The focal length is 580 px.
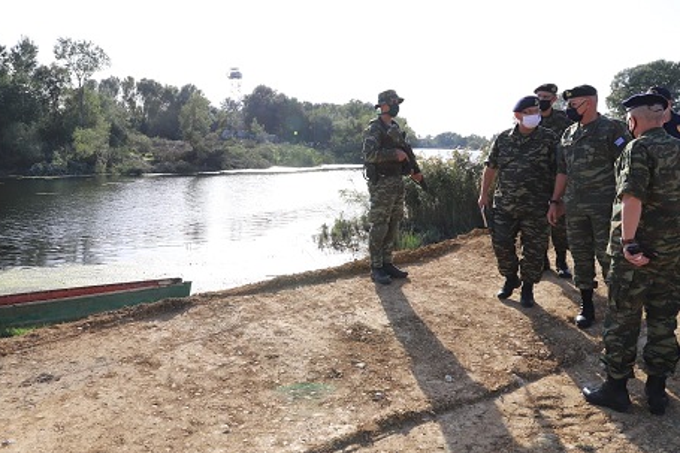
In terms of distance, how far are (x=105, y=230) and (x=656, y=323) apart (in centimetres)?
1735

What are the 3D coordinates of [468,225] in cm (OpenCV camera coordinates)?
(264, -4, 1229)

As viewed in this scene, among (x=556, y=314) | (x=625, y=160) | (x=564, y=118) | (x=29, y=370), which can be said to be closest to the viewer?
(x=625, y=160)

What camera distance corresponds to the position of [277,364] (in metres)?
4.22

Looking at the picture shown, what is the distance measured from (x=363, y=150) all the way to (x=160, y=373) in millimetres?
3097

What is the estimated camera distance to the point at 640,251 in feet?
10.4

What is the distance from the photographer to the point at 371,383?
393 cm

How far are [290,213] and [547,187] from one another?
1741 cm

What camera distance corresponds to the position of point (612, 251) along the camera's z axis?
3453 mm

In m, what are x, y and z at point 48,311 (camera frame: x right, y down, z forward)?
(-3.65, 1.07, 7.10)

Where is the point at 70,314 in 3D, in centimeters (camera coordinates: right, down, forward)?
(-345, 113, 731)

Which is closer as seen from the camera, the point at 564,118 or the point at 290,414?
the point at 290,414

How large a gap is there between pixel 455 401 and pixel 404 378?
0.44 meters

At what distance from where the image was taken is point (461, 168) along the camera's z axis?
1216cm

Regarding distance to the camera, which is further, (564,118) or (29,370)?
(564,118)

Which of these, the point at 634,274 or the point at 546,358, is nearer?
the point at 634,274

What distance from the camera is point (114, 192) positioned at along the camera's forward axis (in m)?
30.4

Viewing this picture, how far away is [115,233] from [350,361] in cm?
1503

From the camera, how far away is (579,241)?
476 centimetres

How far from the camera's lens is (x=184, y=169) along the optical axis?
48734 mm

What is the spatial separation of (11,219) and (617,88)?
27.2 metres

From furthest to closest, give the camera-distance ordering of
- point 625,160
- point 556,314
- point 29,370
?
point 556,314
point 29,370
point 625,160

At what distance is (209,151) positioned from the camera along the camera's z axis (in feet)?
170
